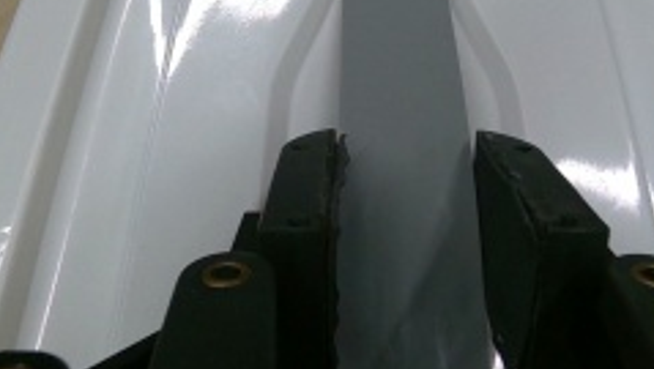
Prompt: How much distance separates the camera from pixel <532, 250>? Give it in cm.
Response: around 7 cm

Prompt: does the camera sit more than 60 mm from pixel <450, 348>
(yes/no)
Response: yes

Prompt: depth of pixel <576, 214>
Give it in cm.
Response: around 7 cm

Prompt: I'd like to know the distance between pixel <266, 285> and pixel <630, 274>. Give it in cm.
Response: around 4 cm

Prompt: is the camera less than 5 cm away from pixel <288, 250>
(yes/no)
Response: no

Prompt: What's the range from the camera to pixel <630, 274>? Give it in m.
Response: around 0.07 m

